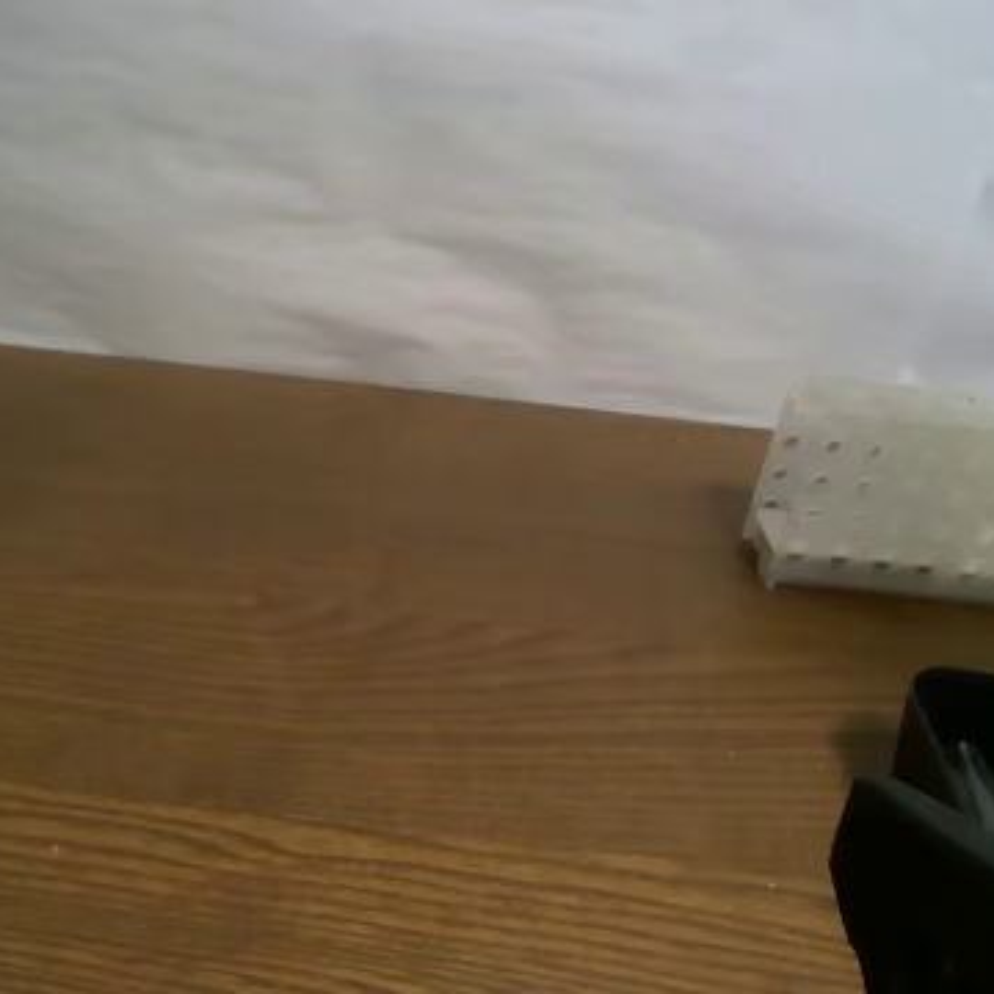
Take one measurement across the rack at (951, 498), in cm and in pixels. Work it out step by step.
True size: about 10.5 cm
Edge pixels: (957, 599), (979, 395)
Size in pixels = sqrt((979 - 957)^2 + (599 - 395)^2) = 205 px
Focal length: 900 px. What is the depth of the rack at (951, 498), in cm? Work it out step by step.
Depth = focal length * true size / size in pixels = 900 * 10.5 / 205 = 46.1 cm
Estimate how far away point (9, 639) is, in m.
0.38
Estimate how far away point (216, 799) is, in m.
0.32
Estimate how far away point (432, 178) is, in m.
0.57
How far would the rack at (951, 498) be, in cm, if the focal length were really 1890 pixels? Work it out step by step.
Depth = focal length * true size / size in pixels = 1890 * 10.5 / 205 = 96.8 cm
